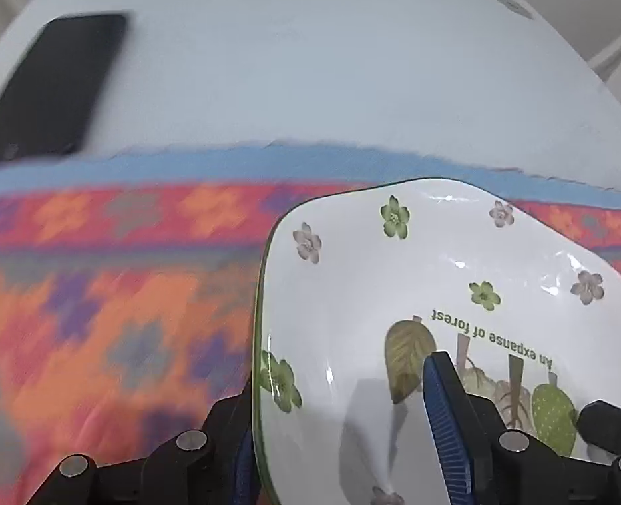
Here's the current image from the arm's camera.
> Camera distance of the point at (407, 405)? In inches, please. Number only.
5.0
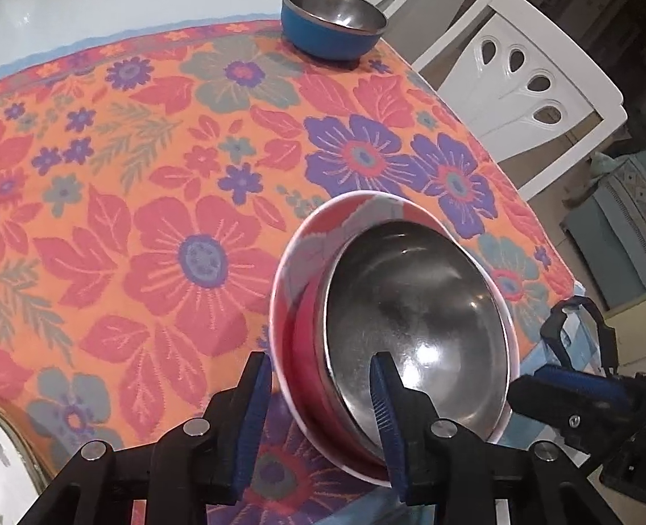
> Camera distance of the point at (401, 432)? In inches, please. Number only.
3.1
